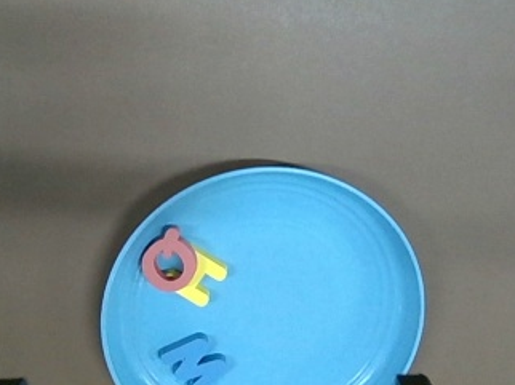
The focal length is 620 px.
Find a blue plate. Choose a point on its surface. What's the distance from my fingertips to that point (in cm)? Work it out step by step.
Where the fingertips would meet: pixel (214, 384), depth ≈ 16.4 cm
Blue plate: pixel (267, 373), depth ≈ 40.4 cm
Forward = object depth - fingertip depth = 40.4 - 16.4 = 24.0 cm
Right of the fingertips ≈ 1.9 cm
Down from the fingertips ≈ 8.0 cm
Total distance = √(forward² + right² + down²) = √(24.0² + 1.9² + 8.0²) = 25.4 cm
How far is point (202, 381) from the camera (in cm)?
39.6
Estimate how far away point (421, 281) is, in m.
0.376
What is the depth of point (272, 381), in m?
0.406
